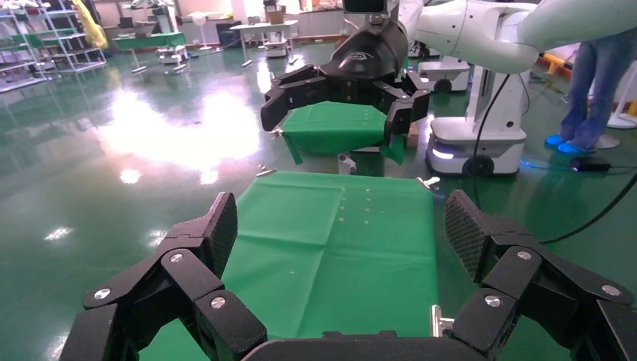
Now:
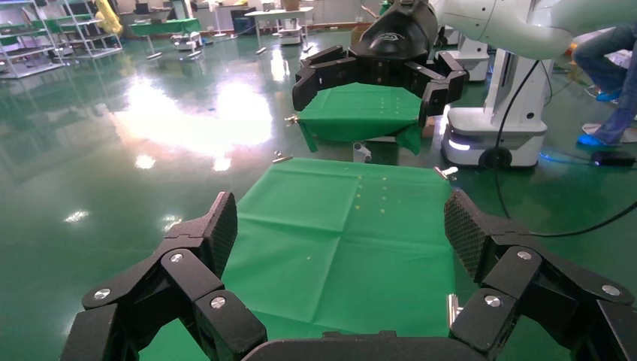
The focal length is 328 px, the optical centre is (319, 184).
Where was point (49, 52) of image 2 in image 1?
[30, 66]
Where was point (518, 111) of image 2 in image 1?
[498, 120]
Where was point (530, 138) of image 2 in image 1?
[511, 146]
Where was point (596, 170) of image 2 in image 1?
[575, 175]
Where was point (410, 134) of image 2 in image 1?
[394, 144]
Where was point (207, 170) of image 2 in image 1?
[193, 184]
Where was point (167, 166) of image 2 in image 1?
[152, 181]
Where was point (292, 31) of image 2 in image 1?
[277, 44]
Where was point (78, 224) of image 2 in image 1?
[59, 242]
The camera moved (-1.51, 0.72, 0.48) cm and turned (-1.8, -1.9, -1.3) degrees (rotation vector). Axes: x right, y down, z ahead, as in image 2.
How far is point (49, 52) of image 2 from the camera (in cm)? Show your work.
Same point in image 1: (30, 66)
Lens distortion: small
Corrected for the turn = (30, 66) rotated by (1.8, 1.9, 1.3) degrees = (48, 51)
Parallax in x = 48 - 49 = -1 px, too small to triangulate
Depth ≈ 500.6 cm
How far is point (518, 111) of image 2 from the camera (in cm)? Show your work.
Same point in image 1: (498, 120)
Lens distortion: small
Corrected for the turn = (498, 120) rotated by (1.8, 1.9, 1.3) degrees = (515, 112)
Parallax in x = 515 - 518 = -3 px, too small to triangulate
Depth ≈ 163.0 cm
